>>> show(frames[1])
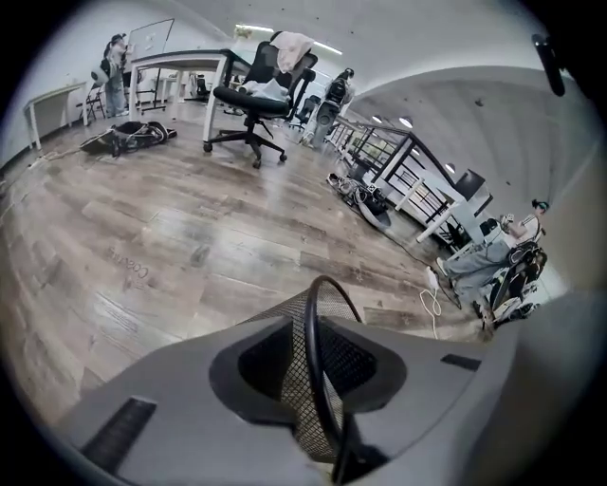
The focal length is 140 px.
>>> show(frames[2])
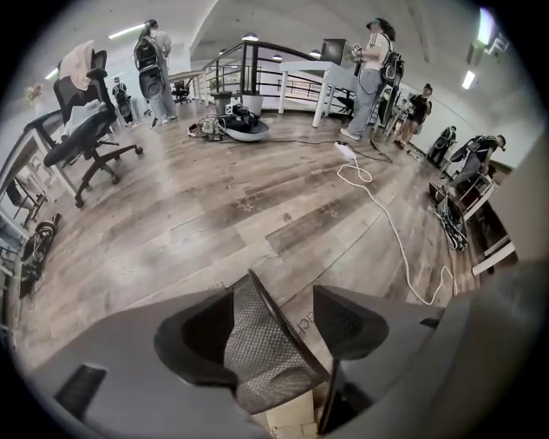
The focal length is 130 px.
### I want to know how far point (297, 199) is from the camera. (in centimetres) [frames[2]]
I'd estimate 55.9 centimeters.

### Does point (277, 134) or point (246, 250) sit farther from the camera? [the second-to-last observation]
Point (277, 134).

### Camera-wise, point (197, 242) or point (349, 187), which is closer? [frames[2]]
I'd say point (197, 242).

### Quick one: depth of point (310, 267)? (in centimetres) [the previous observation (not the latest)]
56.8 centimeters.

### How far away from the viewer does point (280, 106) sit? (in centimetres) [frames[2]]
Estimated at 163.0 centimeters.

